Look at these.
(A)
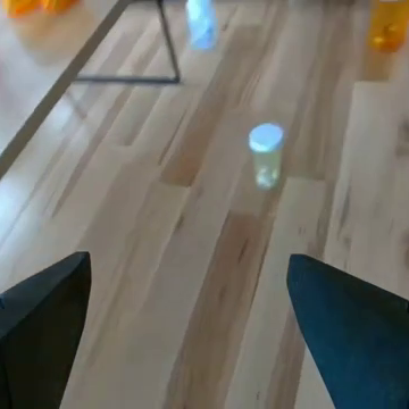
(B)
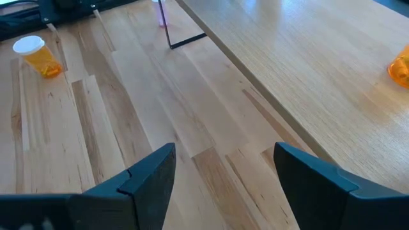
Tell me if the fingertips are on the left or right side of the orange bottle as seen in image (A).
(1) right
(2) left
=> 2
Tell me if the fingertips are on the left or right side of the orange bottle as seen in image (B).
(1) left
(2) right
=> 2
